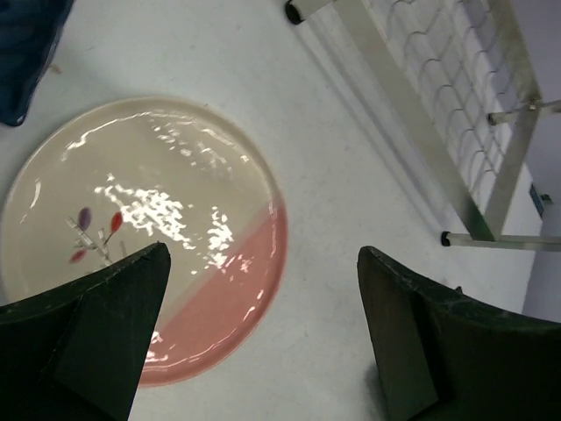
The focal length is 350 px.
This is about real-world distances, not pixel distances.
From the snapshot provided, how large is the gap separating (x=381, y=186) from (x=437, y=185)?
0.133m

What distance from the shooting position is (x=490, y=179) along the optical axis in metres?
0.607

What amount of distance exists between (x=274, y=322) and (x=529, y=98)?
555mm

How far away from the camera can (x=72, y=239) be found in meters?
0.221

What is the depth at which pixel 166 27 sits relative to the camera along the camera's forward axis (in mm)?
263

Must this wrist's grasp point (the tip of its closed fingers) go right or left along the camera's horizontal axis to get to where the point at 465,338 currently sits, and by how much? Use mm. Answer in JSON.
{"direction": "right", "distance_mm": 41}

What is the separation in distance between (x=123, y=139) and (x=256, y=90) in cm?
13.1

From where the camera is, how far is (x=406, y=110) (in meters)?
0.347

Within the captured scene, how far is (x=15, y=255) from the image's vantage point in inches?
7.95

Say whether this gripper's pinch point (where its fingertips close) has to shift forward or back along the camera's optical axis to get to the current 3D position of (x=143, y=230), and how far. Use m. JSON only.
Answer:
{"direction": "forward", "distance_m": 0.100}

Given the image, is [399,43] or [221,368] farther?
[399,43]

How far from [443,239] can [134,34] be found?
470mm

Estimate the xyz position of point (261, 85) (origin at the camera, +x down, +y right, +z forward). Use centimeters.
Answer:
(-11.8, -1.1, 31.7)

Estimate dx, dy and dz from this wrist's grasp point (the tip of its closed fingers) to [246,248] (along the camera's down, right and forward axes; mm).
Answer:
(14, -19, 155)

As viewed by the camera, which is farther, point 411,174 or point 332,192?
point 411,174

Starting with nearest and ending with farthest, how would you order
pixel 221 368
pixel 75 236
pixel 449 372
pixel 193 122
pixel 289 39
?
pixel 449 372 → pixel 75 236 → pixel 193 122 → pixel 221 368 → pixel 289 39

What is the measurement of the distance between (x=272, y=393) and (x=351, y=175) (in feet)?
0.787

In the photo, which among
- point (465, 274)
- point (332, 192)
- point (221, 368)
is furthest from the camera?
point (465, 274)

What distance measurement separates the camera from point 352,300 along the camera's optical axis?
393mm

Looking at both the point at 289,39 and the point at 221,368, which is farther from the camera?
the point at 289,39

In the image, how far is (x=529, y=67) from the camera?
1.711ft

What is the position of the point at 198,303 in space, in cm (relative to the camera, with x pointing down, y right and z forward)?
(7.2, -6.1, 27.9)

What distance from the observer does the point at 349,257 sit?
1.273 ft

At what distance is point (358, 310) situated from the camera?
1.306 feet

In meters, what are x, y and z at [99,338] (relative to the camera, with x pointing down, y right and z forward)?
(0.034, -0.048, 0.093)

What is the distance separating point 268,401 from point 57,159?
270 millimetres

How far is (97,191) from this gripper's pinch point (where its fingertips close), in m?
0.142
